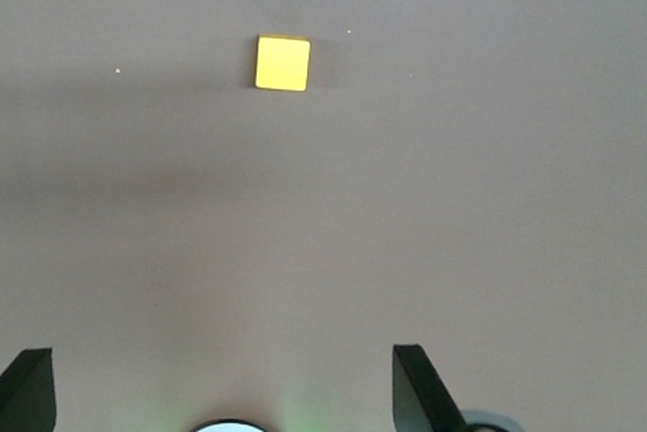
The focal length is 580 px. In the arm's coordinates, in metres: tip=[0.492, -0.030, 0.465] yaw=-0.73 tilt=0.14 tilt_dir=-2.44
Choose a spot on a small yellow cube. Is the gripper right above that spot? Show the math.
Small yellow cube: at (282, 55)
Where the gripper would land: (255, 91)
Offset right in the image ≈ 0.028 m
Offset up in the image ≈ 0.042 m
Image right, in the arm's axes = (cos(yaw), sin(yaw)) = (cos(-0.73), sin(-0.73)) = (0.745, -0.667)
Image up, in the arm's axes = (-sin(yaw), cos(yaw)) = (0.667, 0.745)
Move = offset right × image right + offset up × image up = 0.028 × (0.745, -0.667) + 0.042 × (0.667, 0.745) = (0.049, 0.013) m
Target = tip + move = (0.492, -0.030) + (0.049, 0.013) = (0.541, -0.017) m
Length of the move = √(0.049² + 0.013²) = 0.051 m
Lined up (within 0.02 m)? 0.051 ≥ 0.02, so no
